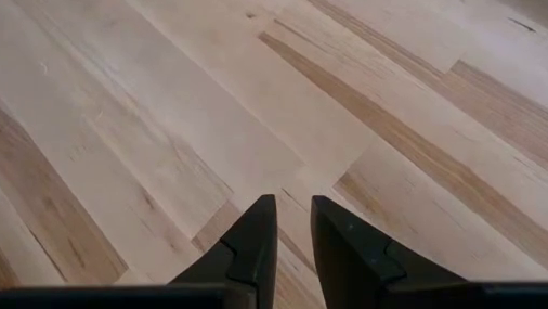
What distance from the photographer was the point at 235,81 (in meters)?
0.251

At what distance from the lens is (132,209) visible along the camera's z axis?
0.811 feet

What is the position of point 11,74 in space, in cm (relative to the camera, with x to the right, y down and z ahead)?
(-23.3, -7.1, 29.9)

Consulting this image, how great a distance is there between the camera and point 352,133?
225 mm

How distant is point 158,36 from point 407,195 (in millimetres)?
218

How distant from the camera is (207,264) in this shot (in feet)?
0.209

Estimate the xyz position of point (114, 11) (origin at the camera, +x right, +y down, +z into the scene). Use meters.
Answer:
(-0.136, -0.121, 0.288)

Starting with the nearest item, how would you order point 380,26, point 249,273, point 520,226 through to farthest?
1. point 249,273
2. point 520,226
3. point 380,26

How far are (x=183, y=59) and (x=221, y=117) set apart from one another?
5.9cm

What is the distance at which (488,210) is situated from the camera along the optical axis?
200 millimetres

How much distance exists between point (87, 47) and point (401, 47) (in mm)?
249

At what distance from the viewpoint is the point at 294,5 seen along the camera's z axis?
0.252 metres

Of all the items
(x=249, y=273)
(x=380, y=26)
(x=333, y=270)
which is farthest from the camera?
(x=380, y=26)

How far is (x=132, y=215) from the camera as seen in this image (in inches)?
9.70

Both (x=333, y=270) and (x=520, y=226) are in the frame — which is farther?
(x=520, y=226)

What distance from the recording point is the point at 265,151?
23.5cm

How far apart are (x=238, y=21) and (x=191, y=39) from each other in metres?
0.040

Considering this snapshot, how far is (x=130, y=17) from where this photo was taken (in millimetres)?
283

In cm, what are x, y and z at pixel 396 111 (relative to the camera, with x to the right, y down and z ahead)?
(7.7, -2.7, 22.2)

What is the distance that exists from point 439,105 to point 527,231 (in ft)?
0.277

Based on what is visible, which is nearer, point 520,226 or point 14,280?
point 520,226

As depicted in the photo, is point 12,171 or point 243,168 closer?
point 243,168

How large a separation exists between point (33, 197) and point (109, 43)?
13.7 centimetres
